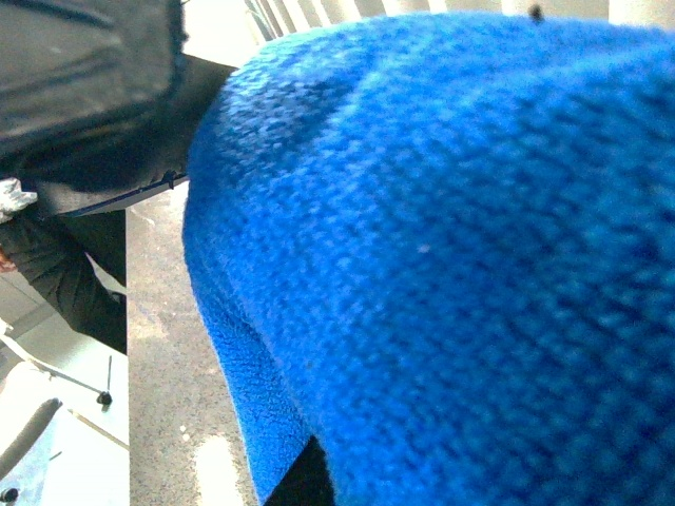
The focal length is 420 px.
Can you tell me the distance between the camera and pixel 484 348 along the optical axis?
2.40 inches

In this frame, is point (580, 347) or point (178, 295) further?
point (178, 295)

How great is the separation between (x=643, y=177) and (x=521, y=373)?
0.098 feet

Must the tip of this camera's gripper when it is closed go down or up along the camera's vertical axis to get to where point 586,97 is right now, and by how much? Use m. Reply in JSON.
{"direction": "up", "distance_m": 0.045}

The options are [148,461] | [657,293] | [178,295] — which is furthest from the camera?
[178,295]

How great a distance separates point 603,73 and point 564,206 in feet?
0.068

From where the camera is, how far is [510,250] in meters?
0.060

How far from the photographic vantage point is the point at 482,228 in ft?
0.201

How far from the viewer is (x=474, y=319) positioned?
2.42 inches

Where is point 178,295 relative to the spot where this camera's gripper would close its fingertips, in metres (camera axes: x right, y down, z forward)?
(-0.260, 0.037, 0.563)

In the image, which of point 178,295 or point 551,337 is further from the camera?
point 178,295

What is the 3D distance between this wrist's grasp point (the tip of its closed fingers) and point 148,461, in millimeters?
454

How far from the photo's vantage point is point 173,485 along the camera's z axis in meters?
0.414

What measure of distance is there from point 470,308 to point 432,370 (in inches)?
0.42

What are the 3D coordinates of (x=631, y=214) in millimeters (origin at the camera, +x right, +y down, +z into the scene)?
(36, -5, 51)

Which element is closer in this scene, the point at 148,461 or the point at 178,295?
the point at 148,461

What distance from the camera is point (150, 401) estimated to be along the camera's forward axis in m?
0.516

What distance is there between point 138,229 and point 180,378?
1.756ft

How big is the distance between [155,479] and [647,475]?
1.587 ft

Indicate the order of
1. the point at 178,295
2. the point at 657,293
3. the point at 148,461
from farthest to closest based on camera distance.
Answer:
the point at 178,295, the point at 148,461, the point at 657,293

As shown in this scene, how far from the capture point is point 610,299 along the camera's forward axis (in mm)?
53

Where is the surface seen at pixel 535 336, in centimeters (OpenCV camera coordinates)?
(2.7, 1.1, 5.8)

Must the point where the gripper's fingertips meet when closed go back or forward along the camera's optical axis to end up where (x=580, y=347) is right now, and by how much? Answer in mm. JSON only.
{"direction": "back", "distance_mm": 45}

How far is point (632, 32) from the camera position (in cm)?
7.1

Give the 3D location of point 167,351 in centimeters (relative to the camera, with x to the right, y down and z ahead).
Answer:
(-23.3, 12.8, 57.2)

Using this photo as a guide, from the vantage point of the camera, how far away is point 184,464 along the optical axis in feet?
1.397

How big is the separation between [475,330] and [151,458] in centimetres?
49.4
